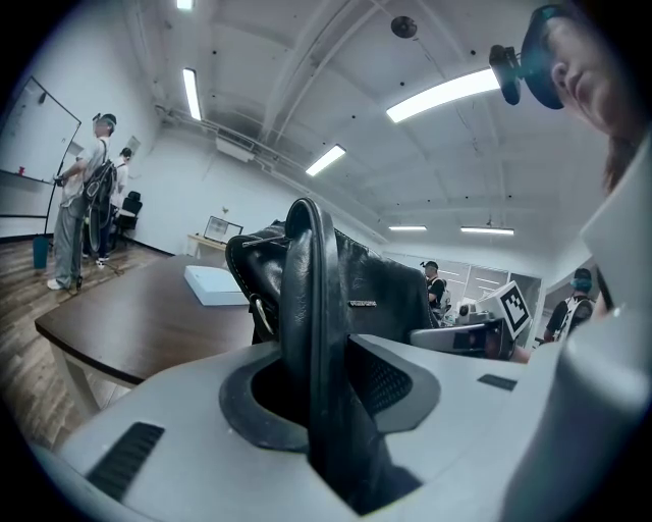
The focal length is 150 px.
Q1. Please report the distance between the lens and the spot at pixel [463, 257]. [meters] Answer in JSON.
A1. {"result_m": 3.68}

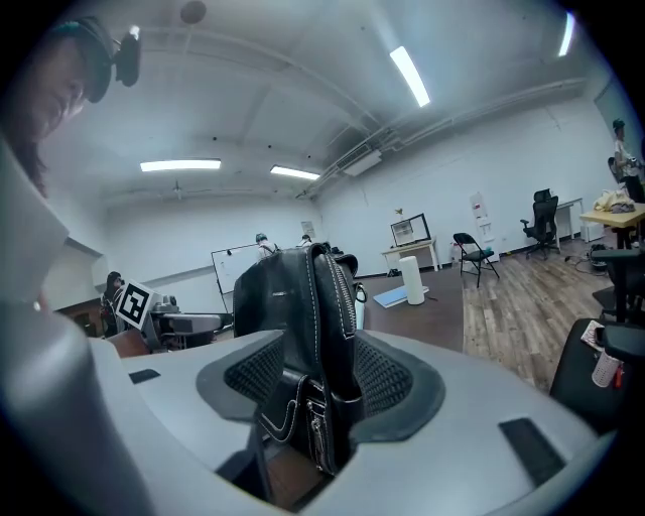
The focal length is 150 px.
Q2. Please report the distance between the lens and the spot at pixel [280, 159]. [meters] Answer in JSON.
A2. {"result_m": 3.02}

